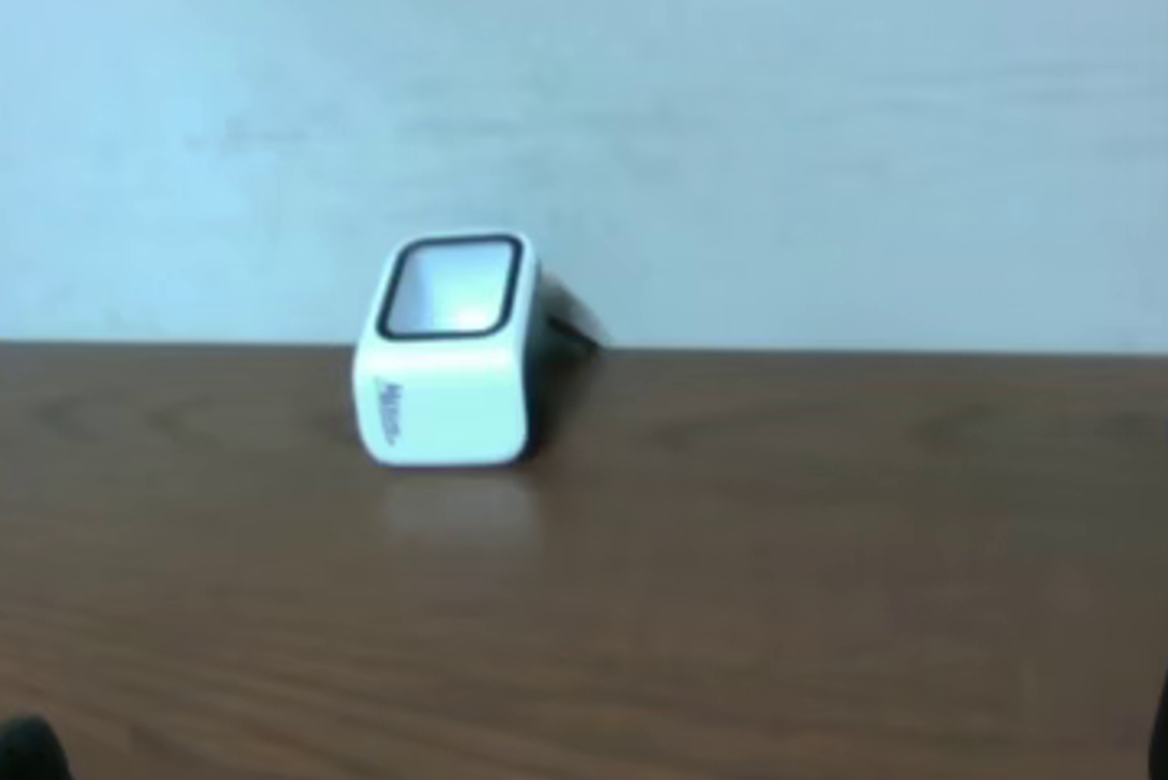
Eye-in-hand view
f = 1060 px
Question: Write the position of the white barcode scanner relative to the camera as x, y, z, in cm, using the axes x right, y down, z forward.
Answer: [-6.4, -3.7, 54.4]

